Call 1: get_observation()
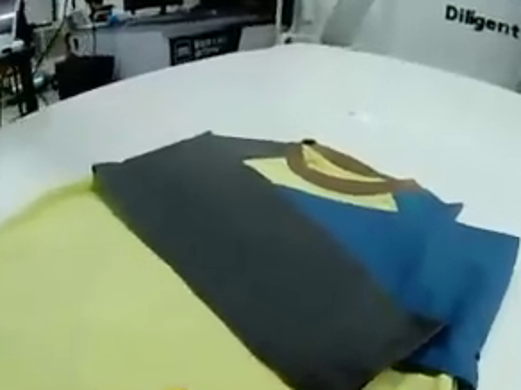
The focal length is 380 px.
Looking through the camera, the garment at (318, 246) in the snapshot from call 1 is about 25.5 cm away.
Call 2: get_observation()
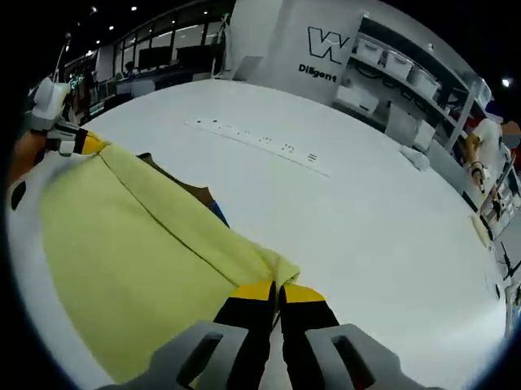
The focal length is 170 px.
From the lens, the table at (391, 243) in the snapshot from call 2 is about 17.7 cm away.
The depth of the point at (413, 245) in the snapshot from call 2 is 18.2 cm.
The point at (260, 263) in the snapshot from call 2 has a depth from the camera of 12.4 cm.
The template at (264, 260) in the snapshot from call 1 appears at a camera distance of 24.3 cm.
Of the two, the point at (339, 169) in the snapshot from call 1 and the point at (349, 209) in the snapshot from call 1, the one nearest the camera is the point at (349, 209) in the snapshot from call 1.
